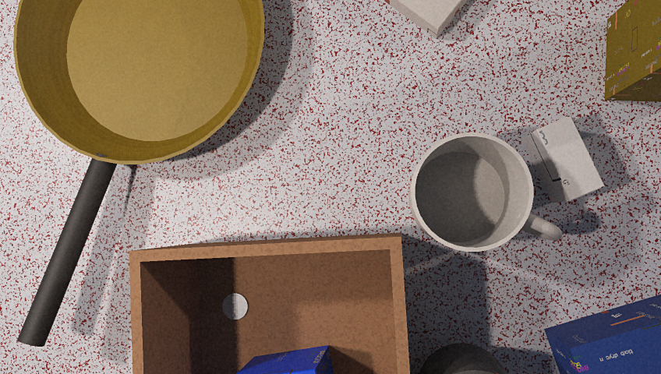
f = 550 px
**i need the depth for the spot at column 379, row 372**
~49 centimetres.

**The coin at column 235, row 306 is how far from the camera?**
~51 centimetres.

**Depth estimate for the spot at column 380, row 308, please.**
~49 centimetres.

**Say whether the box at column 563, row 160 is located less than 30 centimetres from the camera that shot this. Reply YES or NO.**
NO.

**Quick one: depth of the mug at column 475, row 194?**
~49 centimetres.

**is the spot at column 515, row 206 more distant from the lens than the spot at column 308, row 169
Reply YES or NO.**
NO.

